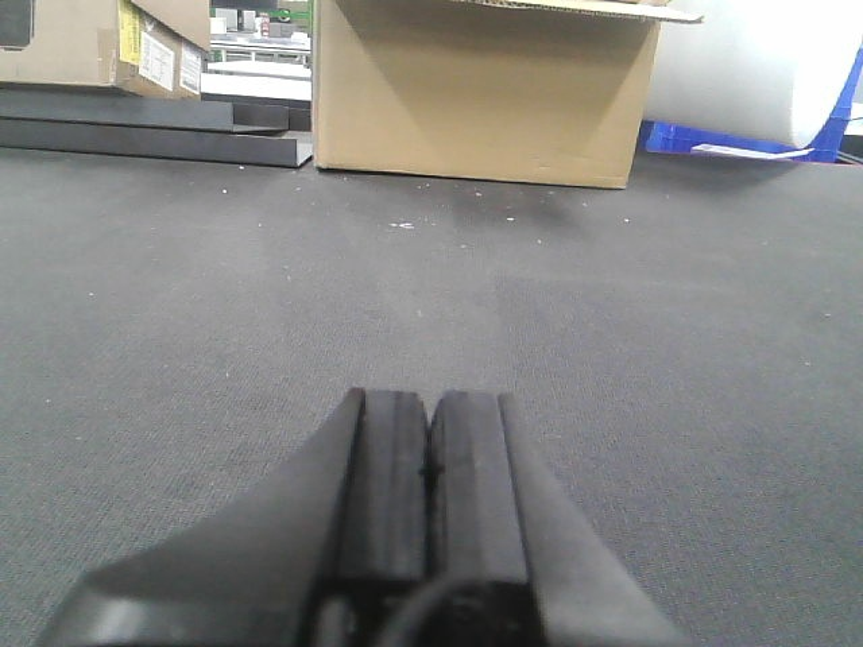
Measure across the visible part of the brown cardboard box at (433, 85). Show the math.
Actual size ≈ 43.5 cm
Opposite edges: (315, 80), (645, 95)
Apparent size = sqrt((645 - 315)^2 + (95 - 80)^2) = 330 px
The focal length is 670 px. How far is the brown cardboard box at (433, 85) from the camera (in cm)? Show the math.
Distance from the camera = focal length * actual size / apparent size = 670 * 43.5 / 330 = 88.3 cm
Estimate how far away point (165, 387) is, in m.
0.38
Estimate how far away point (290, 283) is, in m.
0.55
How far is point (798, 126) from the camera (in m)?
1.06
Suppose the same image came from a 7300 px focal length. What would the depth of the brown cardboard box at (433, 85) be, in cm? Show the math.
Distance from the camera = focal length * actual size / apparent size = 7300 * 43.5 / 330 = 962.3 cm
